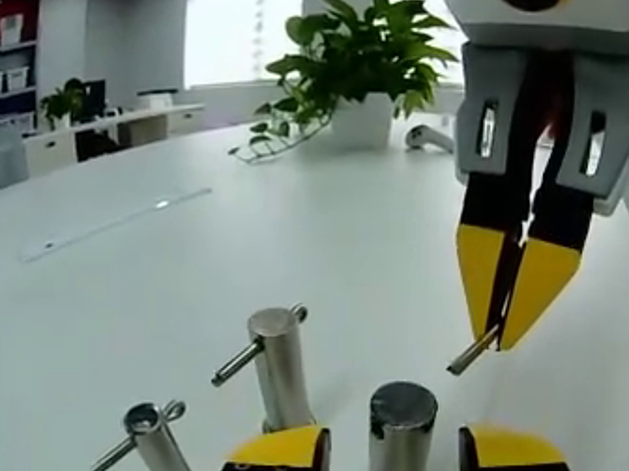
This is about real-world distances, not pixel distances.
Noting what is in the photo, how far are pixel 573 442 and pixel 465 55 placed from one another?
0.628ft

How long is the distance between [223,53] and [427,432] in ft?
13.259

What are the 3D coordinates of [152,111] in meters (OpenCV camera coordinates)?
(-1.393, -1.037, 3.042)

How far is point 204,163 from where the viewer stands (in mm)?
749

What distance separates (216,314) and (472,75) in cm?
21.6

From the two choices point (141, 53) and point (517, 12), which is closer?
point (517, 12)

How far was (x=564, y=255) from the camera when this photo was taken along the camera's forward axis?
4.71 inches

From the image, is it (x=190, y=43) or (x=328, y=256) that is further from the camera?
(x=190, y=43)

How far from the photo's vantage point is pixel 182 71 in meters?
4.013

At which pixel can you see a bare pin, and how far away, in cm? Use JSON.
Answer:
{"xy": [401, 445], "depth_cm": 10.1}

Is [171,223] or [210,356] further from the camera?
[171,223]

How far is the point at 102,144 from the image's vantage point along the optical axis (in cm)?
366.7

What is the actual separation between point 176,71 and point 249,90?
134.8 cm

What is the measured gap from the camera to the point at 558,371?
0.191m

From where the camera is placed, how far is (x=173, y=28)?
393.9 centimetres

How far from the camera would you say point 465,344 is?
0.739 ft

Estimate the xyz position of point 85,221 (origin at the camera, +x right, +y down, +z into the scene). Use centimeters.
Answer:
(-30.9, -2.2, 46.8)

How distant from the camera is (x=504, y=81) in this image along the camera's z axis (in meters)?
0.142
